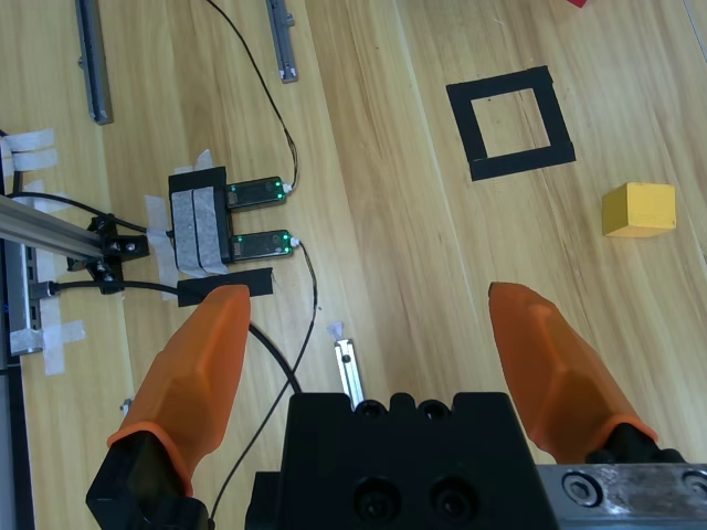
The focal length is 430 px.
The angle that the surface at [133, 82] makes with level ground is 0°.
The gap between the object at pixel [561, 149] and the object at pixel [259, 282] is 8.2in.
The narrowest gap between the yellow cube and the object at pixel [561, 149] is 1.8in.
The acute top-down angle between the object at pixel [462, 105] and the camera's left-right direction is 76°.
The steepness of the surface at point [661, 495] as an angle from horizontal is 46°.
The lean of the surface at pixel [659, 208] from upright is 89°.
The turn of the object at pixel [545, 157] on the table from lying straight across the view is 12°.
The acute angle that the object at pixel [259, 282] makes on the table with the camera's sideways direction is 8°.
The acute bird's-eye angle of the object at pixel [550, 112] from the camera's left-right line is 77°.
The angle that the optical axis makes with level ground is 80°.
